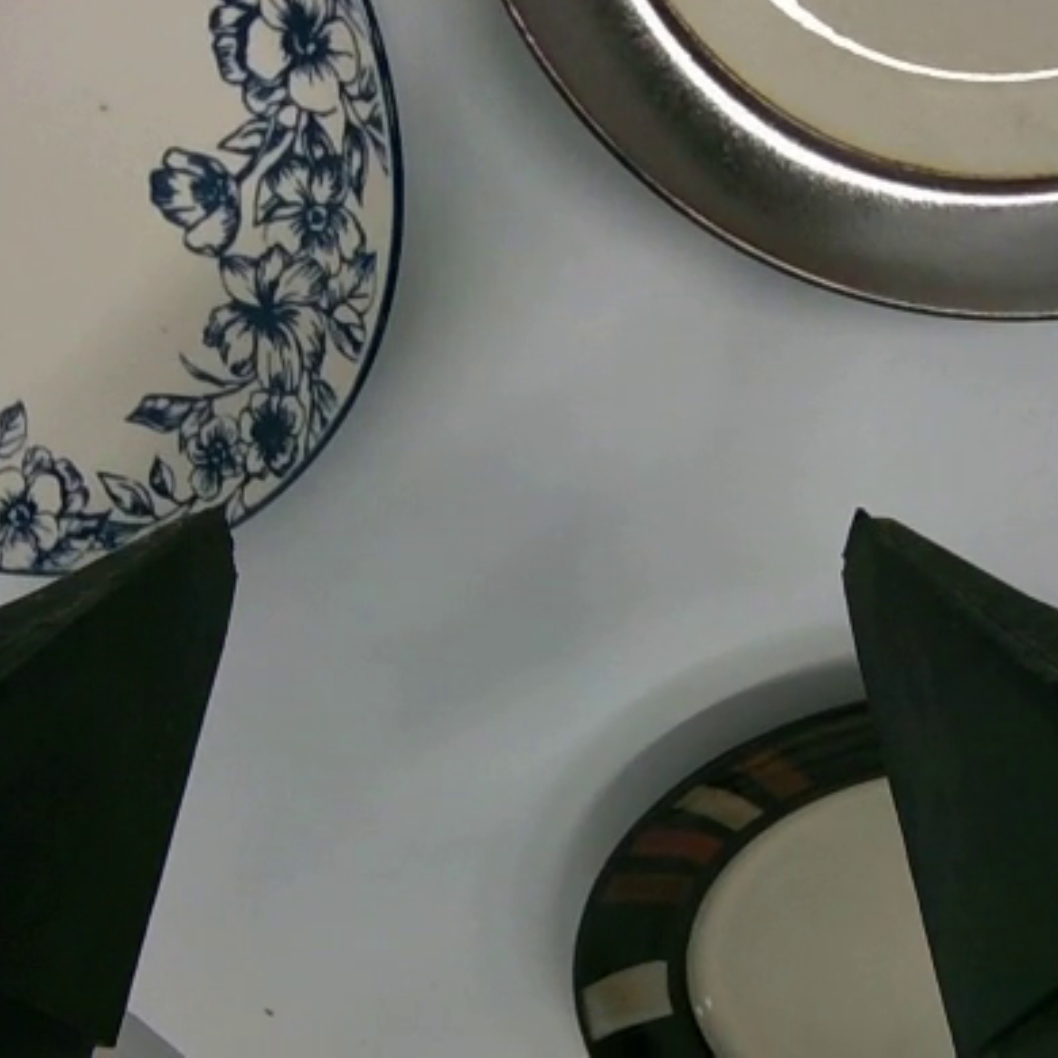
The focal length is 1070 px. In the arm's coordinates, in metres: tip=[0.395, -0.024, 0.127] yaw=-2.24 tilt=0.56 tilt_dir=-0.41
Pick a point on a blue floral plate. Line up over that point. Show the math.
Blue floral plate: pixel (4, 164)
Going straight down, the gripper lands at: (628, 336)
Gap right in the picture ≈ -0.145 m
Gap up in the picture ≈ 0.042 m
Picture right, in the arm's axes = (cos(yaw), sin(yaw)) = (cos(-2.24), sin(-2.24)) = (-0.620, -0.784)
Picture up, in the arm's axes = (-sin(yaw), cos(yaw)) = (0.784, -0.620)
Move = gap right × picture right + gap up × picture up = -0.145 × (-0.620, -0.784) + 0.042 × (0.784, -0.620) = (0.123, 0.088) m
Target = tip + move = (0.395, -0.024) + (0.123, 0.088) = (0.518, 0.064) m
Length of the move = √(0.123² + 0.088²) = 0.151 m
Lined up before moving (within 0.02 m)? 0.151 ≥ 0.02, so no
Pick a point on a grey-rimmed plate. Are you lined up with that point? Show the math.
Grey-rimmed plate: pixel (1007, 28)
Going straight down, the gripper lands at: (628, 336)
Gap right in the picture ≈ 0.079 m
Gap up in the picture ≈ 0.068 m
Picture right, in the arm's axes = (cos(yaw), sin(yaw)) = (cos(-2.24), sin(-2.24)) = (-0.620, -0.784)
Picture up, in the arm's axes = (-sin(yaw), cos(yaw)) = (0.784, -0.620)
Move = gap right × picture right + gap up × picture up = 0.079 × (-0.620, -0.784) + 0.068 × (0.784, -0.620) = (0.004, -0.104) m
Target = tip + move = (0.395, -0.024) + (0.004, -0.104) = (0.399, -0.128) m
Length of the move = √(0.004² + (-0.104)²) = 0.104 m
Lined up (within 0.02 m)? 0.104 ≥ 0.02, so no
